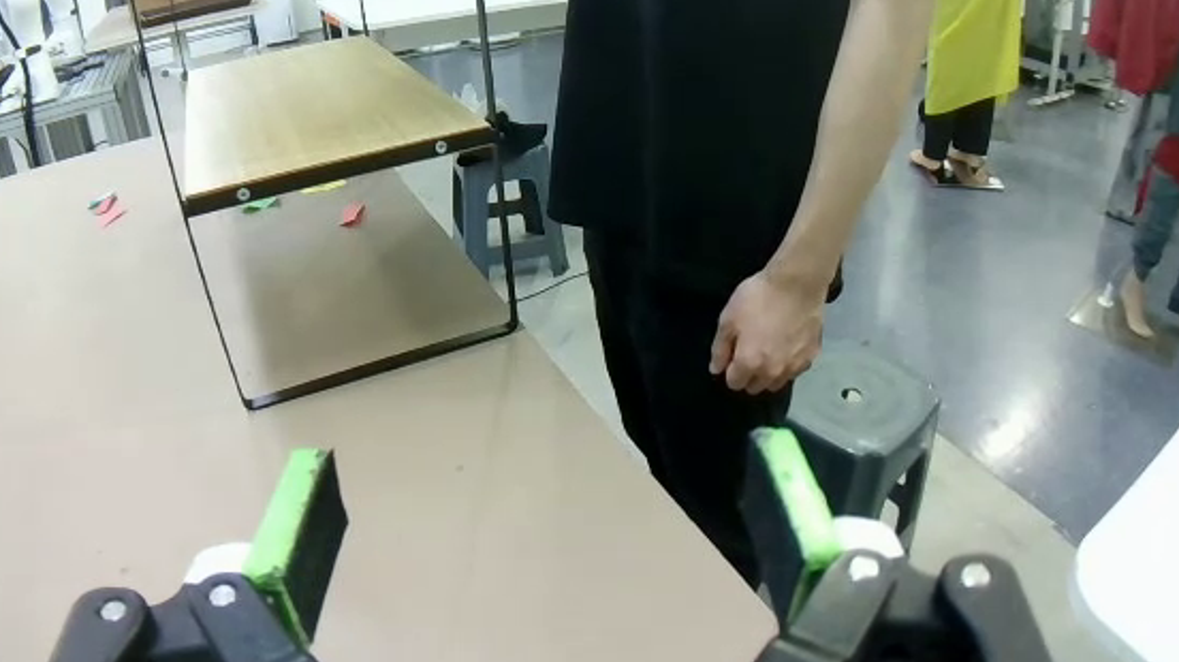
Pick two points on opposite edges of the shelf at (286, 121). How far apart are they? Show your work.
Actual size ~ 20.2 cm
Endpoints: (184, 145), (436, 87)
Size in the image = sqrt((436 - 184)**2 + (145 - 87)**2) = 259 px
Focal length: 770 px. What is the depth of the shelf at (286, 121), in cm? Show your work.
Distance from the camera = focal length * actual size / size in the image = 770 * 20.2 / 259 = 60.1 cm
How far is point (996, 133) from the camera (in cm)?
339.1
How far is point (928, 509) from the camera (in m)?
1.414
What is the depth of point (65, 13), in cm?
272.5
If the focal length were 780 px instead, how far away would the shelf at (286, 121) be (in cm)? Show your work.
Distance from the camera = focal length * actual size / size in the image = 780 * 20.2 / 259 = 60.8 cm
